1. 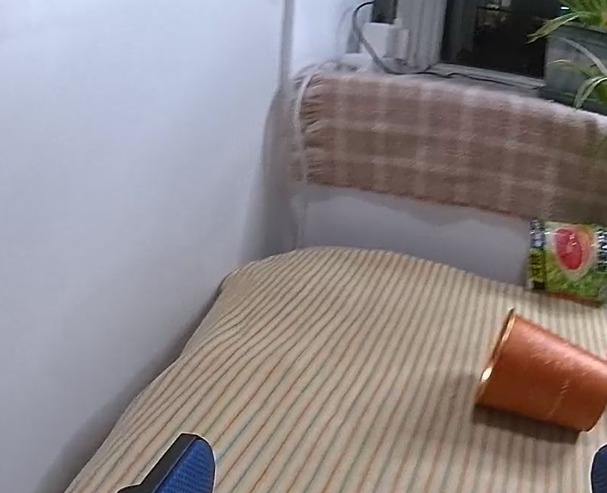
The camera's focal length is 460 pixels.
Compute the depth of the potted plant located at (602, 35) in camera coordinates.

about 450 mm

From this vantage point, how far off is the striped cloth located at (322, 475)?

about 242 mm

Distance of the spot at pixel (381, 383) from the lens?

about 315 mm

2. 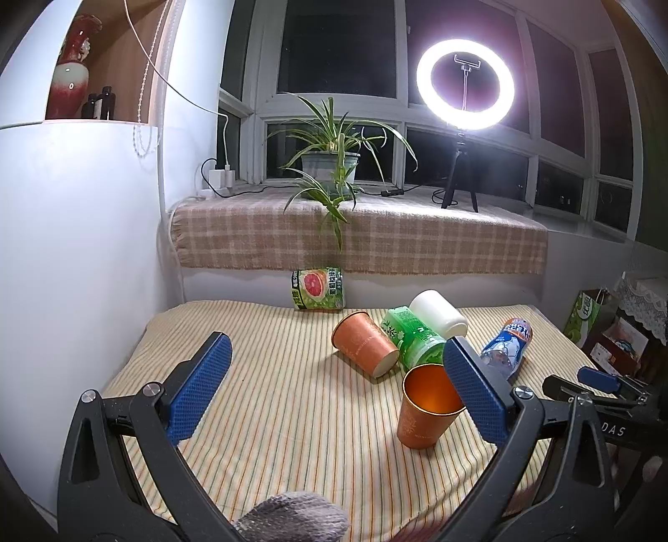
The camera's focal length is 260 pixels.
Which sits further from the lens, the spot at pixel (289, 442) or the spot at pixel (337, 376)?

the spot at pixel (337, 376)

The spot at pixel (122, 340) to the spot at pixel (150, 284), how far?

about 145 mm

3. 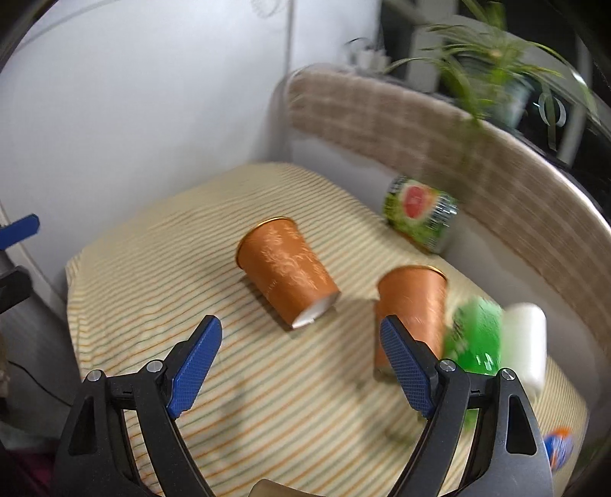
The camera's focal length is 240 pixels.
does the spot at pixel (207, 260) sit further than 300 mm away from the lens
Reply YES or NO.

NO

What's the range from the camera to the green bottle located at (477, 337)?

about 149 mm

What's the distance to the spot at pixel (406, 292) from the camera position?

about 176 mm

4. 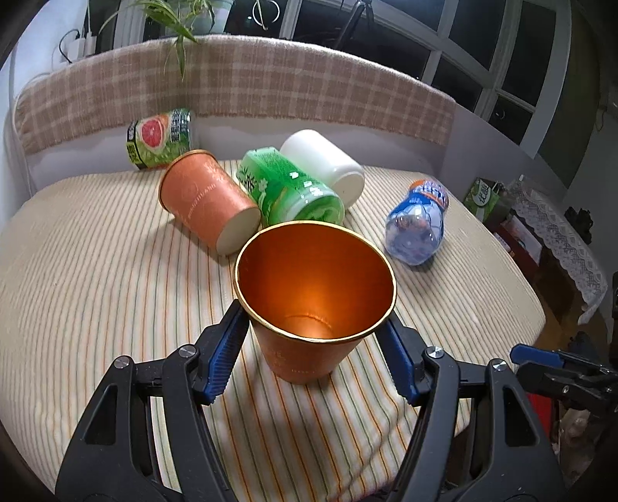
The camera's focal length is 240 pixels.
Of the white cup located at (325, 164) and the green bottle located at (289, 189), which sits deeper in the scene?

the white cup

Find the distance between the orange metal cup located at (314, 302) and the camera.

about 152 mm

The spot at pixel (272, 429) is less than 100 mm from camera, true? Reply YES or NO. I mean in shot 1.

NO

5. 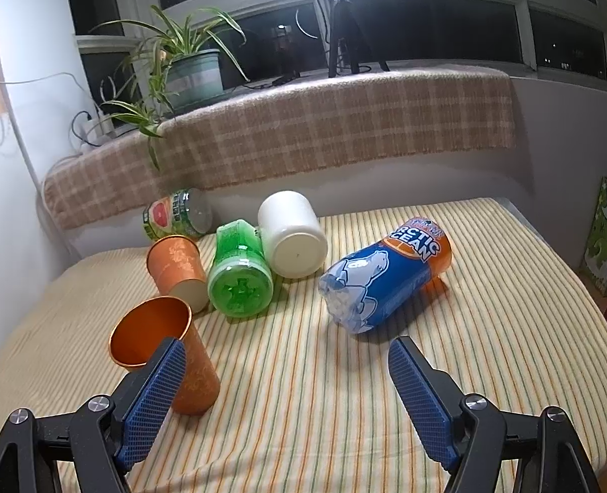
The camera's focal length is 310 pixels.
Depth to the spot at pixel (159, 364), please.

about 85 mm

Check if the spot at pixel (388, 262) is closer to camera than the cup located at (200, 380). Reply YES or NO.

NO

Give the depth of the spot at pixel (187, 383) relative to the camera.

about 200 mm

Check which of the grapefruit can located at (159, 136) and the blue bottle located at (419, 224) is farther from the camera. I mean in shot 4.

the grapefruit can

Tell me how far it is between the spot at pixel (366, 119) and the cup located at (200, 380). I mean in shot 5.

about 401 mm

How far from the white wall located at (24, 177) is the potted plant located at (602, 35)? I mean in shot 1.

about 621 mm

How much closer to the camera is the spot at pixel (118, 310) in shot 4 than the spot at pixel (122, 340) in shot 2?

205 mm

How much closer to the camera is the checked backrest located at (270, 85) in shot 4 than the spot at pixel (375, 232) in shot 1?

255 mm

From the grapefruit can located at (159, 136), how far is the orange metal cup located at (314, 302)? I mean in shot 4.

about 282 mm

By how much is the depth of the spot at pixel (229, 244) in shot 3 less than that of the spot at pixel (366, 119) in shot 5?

145 mm

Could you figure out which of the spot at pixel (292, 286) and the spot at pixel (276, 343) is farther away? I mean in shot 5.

the spot at pixel (292, 286)

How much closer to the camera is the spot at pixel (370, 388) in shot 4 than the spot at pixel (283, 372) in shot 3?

36 mm

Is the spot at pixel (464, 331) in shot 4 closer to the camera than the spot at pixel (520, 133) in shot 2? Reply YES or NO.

YES

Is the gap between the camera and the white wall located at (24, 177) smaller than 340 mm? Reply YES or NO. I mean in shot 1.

YES

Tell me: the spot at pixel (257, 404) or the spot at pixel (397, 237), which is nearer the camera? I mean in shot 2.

the spot at pixel (257, 404)

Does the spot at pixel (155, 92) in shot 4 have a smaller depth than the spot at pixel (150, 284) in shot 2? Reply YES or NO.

YES

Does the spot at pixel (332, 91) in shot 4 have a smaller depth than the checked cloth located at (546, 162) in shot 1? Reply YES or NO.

YES

